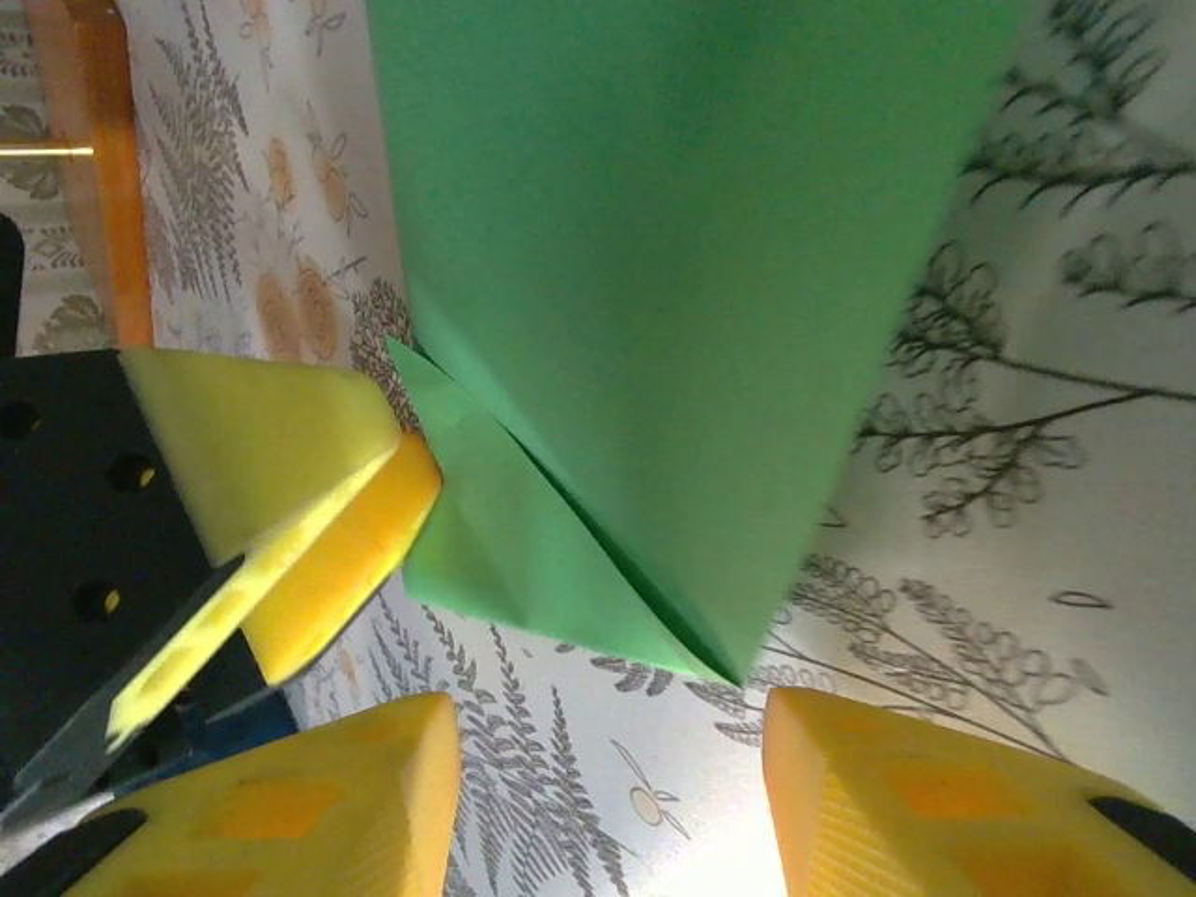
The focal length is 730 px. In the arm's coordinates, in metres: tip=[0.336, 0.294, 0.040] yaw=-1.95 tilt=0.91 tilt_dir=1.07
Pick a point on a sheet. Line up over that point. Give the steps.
Sheet: at (692, 281)
Where the gripper would land: (740, 653)
Error right in the picture ≈ -0.009 m
Error up in the picture ≈ 0.053 m
Picture right, in the arm's axes = (cos(yaw), sin(yaw)) = (cos(-1.95), sin(-1.95)) = (-0.370, -0.929)
Picture up, in the arm's axes = (-sin(yaw), cos(yaw)) = (0.929, -0.370)
Move = error right × picture right + error up × picture up = -0.009 × (-0.370, -0.929) + 0.053 × (0.929, -0.370) = (0.053, -0.011) m
Target = tip + move = (0.336, 0.294) + (0.053, -0.011) = (0.389, 0.283) m
Length of the move = √(0.053² + (-0.011)²) = 0.054 m
Lined up to begin with (within 0.02 m)? 0.054 ≥ 0.02, so no
